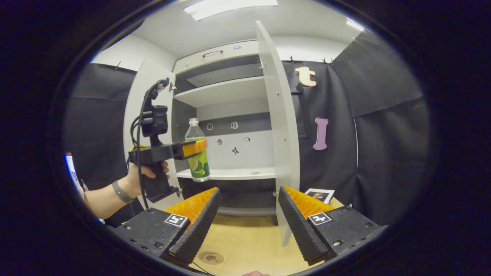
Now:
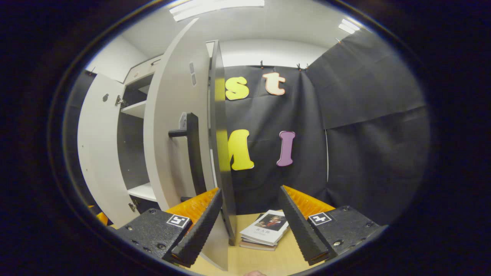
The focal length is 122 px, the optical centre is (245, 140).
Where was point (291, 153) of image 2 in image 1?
[325, 138]
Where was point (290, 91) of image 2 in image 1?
[320, 83]
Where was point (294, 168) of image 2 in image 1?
[328, 152]
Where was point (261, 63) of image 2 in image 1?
[291, 58]
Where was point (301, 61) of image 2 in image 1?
[326, 56]
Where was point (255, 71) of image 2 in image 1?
[287, 66]
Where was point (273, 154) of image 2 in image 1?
[310, 138]
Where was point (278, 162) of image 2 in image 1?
[315, 146]
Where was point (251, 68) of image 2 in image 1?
[283, 63]
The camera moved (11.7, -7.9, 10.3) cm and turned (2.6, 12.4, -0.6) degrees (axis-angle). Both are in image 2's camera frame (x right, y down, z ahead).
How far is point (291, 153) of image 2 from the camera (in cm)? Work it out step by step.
In image 1: (325, 138)
Lens distortion: too large to triangulate
Depth by eye ≈ 82.9 cm
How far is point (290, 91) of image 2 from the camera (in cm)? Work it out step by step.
In image 1: (320, 83)
Lens distortion: too large to triangulate
Depth by eye ≈ 87.6 cm
